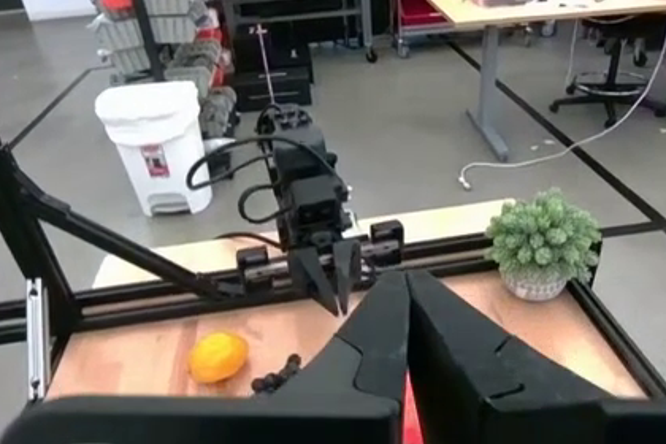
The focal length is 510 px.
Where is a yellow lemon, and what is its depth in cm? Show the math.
Location: (218, 355)
Edges: (190, 368), (245, 345)
Size in the image = sqrt((245 - 190)^2 + (368 - 345)^2) = 60 px
True size: about 7.1 cm
Depth = focal length * true size / size in the image = 510 * 7.1 / 60 = 60.4 cm
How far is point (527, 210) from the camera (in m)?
0.69
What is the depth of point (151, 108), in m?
2.21
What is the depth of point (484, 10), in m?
2.52
